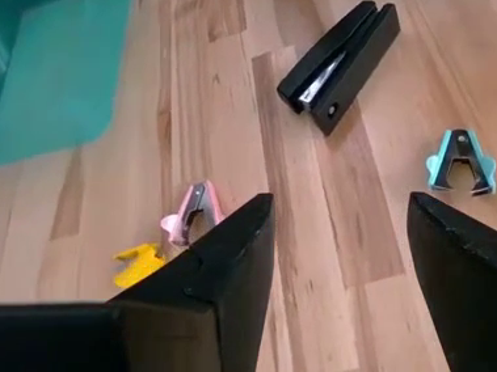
> What would a ruler say the stapler at 320,85 is, lengthwise? In cm, please.
11.1 cm
> Tell me the width of the stapler at 320,85 in the real world. In cm, please.
5.2 cm
> Estimate the true distance between the stapler at 320,85 and the teal bin at 20,91. In cm, please.
38.2 cm
> Distance of the stapler at 320,85 from the lens? In cm, please.
35.0 cm
